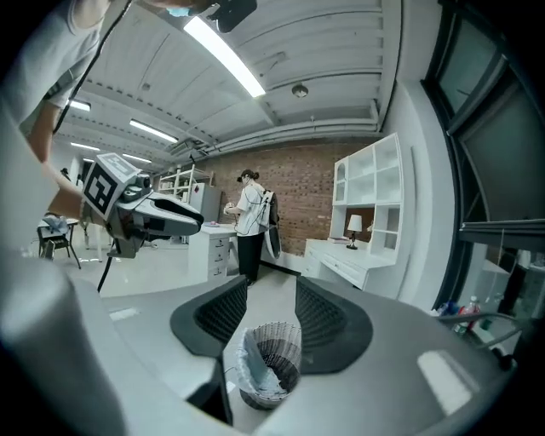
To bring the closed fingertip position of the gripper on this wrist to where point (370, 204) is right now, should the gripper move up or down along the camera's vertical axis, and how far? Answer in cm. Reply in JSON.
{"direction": "up", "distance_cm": 13.5}

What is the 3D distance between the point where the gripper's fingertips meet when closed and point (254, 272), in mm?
1755

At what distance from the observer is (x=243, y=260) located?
1.607 meters

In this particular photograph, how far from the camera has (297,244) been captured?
2157 millimetres

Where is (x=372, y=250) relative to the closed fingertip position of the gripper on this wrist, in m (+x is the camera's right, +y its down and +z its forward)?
(1.003, 0.310, 0.914)

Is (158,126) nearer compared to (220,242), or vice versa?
(220,242)

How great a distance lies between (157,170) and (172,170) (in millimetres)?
2139

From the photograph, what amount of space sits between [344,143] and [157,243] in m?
4.319

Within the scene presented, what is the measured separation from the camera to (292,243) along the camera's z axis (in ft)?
7.232

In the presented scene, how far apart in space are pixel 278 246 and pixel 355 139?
212.5cm

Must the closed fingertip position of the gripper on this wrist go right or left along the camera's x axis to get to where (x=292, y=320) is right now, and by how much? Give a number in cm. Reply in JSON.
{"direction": "right", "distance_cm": 24.5}

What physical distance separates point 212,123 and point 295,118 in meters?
1.793

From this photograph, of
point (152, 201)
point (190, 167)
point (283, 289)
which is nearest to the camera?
point (152, 201)

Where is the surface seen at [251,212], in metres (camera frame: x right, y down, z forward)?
(-0.200, -0.005, 1.554)

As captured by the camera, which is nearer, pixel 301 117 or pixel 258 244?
pixel 258 244

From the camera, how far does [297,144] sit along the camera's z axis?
7.390 feet

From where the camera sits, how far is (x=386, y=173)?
0.962 metres

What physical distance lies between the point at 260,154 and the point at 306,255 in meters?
2.201

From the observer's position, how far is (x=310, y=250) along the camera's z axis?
150.5 cm

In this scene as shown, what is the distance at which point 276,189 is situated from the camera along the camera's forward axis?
2.416 metres

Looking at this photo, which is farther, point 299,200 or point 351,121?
point 299,200

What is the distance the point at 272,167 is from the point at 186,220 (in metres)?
2.481

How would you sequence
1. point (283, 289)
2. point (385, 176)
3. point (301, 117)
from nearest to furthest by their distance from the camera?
point (385, 176) → point (283, 289) → point (301, 117)

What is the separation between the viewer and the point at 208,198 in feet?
9.262

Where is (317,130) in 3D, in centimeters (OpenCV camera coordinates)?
(78.0, -130.9, 179.9)

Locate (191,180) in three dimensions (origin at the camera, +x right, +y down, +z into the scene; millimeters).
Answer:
(-1878, -778, 2859)

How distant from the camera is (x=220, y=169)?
328.5cm
